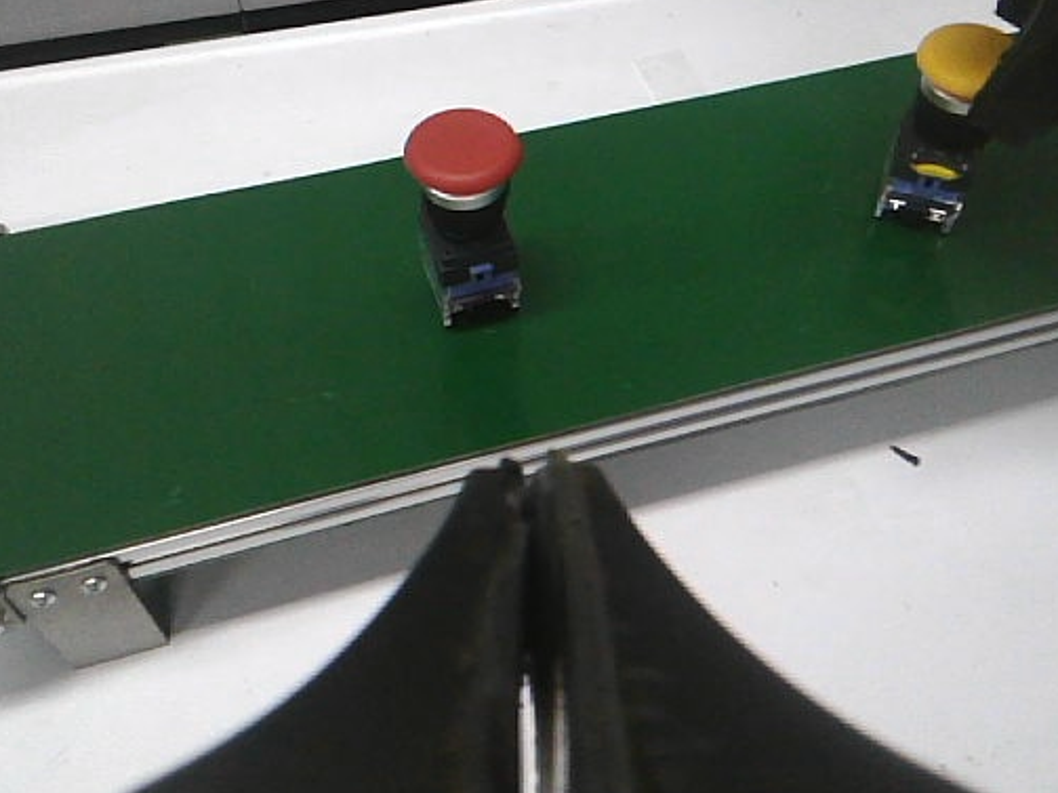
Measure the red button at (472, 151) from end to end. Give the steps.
True span ≈ 3.7 cm
Edges: (404, 151), (522, 151)
Span in pixels = 522 − 404 = 118 px
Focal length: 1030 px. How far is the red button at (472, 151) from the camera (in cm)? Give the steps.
Depth = focal length × true span / span in pixels = 1030 × 3.7 / 118 = 32.3 cm
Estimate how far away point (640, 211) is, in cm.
41.3
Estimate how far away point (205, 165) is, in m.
0.524
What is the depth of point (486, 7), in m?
0.606
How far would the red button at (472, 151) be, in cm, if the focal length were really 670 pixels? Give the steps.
Depth = focal length × true span / span in pixels = 670 × 3.7 / 118 = 21.0 cm
